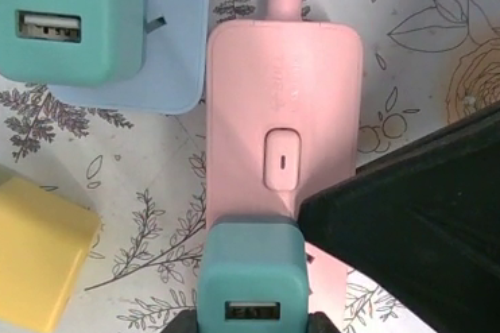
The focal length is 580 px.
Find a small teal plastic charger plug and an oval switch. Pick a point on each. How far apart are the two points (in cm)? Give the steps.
Small teal plastic charger plug: pixel (254, 317), depth ≈ 13.3 cm
Oval switch: pixel (282, 158), depth ≈ 16.7 cm
Offset across the image ≈ 4.2 cm
Depth offset = 16.7 - 13.3 = 3.4 cm
Straight-line distance = √(offset across the image² + depth offset²) = √(4.2² + 3.4²) = 5.4 cm
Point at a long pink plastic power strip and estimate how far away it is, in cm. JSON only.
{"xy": [283, 122], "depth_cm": 16.5}
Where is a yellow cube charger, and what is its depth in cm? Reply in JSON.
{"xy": [6, 247], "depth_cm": 17.4}
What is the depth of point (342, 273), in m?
0.186
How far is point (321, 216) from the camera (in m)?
0.164
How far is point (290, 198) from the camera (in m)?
0.172
